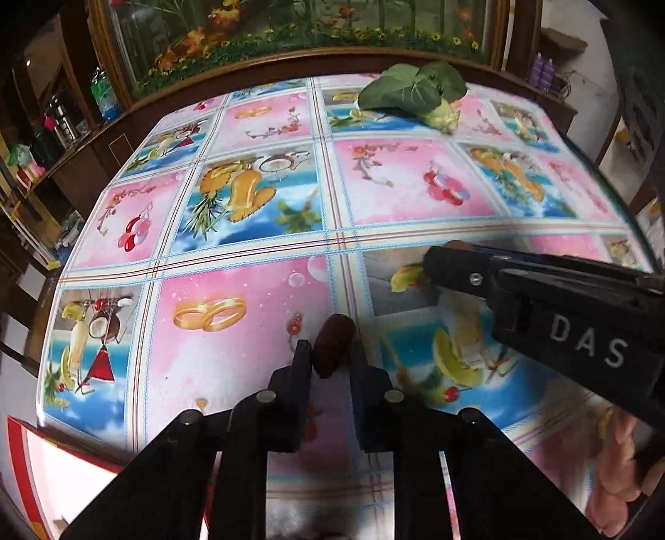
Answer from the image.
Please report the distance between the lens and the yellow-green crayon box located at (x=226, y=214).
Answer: no yellow-green crayon box in view
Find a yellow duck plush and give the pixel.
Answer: no yellow duck plush visible
Is it the dark red date located at (x=333, y=350) or the spot at pixel (x=177, y=243) that's farther from the camera?
Answer: the spot at pixel (x=177, y=243)
Which of the tablecloth located at (x=233, y=353) and the spot at pixel (x=518, y=110) is the camera farther from?
Answer: the spot at pixel (x=518, y=110)
how far between the spot at pixel (x=384, y=178) and the spot at pixel (x=461, y=236)
Answer: 3.2 in
